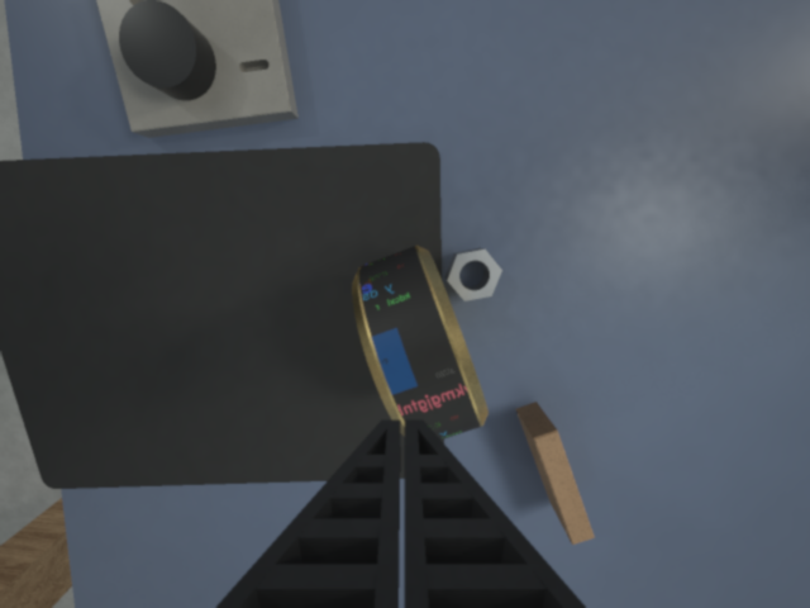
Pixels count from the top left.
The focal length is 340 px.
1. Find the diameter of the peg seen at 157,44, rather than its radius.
3 cm.
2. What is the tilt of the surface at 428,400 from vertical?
82 deg.
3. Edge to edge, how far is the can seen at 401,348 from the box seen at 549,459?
4 cm.
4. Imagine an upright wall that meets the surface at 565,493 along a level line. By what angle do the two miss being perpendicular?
0 deg.
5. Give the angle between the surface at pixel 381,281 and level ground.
58 deg.
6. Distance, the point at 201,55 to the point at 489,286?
17 cm.
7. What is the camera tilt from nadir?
13 deg.
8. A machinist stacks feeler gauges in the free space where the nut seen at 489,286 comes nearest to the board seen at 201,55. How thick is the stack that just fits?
11 cm.
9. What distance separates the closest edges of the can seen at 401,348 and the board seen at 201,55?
8 cm.
